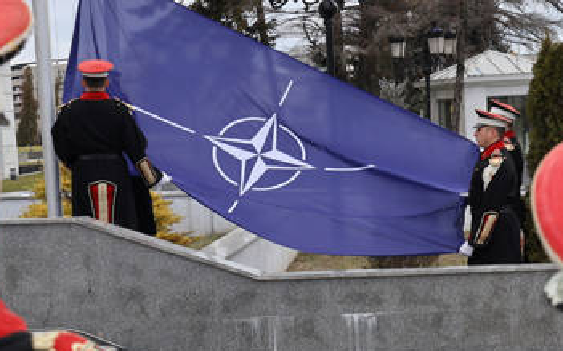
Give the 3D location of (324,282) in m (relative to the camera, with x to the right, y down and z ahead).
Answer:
(0.34, 0.85, 10.03)

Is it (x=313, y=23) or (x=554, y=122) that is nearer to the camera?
(x=554, y=122)

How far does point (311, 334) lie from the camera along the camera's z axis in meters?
10.1

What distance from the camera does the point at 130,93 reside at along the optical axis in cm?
1007

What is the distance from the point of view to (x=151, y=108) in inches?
393

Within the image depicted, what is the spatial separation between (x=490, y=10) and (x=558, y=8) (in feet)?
7.52

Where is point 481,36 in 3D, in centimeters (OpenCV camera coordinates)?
(533, -370, 3401)

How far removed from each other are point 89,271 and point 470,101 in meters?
19.7

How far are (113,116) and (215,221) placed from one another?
1145 cm

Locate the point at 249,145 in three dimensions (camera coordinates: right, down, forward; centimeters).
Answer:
(-25, -24, 989)

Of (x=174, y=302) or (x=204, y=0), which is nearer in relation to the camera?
(x=174, y=302)

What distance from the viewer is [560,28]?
3370 centimetres

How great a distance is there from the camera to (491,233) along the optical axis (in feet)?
33.9

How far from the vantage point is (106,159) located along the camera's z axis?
32.8ft

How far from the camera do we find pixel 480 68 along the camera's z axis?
29.4 meters

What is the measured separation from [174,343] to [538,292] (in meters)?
2.93

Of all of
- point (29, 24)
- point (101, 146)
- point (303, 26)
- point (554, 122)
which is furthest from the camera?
point (303, 26)

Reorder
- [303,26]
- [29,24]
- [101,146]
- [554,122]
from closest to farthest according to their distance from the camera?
1. [29,24]
2. [101,146]
3. [554,122]
4. [303,26]

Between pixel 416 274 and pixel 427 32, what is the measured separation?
18.2 m

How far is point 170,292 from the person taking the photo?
10045 millimetres

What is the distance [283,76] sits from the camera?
1003cm

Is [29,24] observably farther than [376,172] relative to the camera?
No

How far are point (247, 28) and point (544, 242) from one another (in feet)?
96.6
